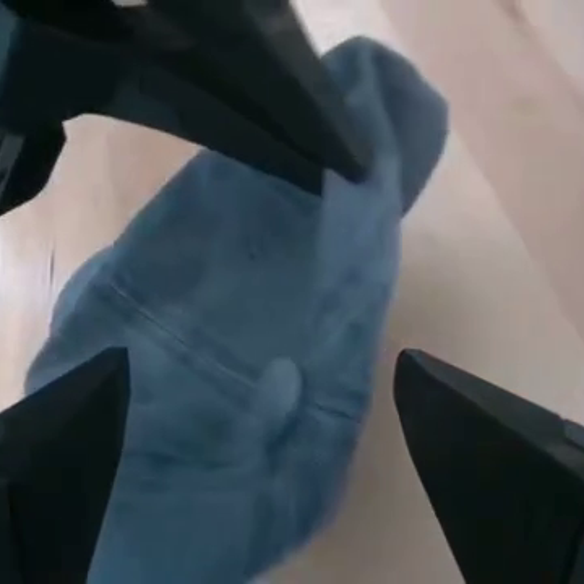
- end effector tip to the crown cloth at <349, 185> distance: 2 in
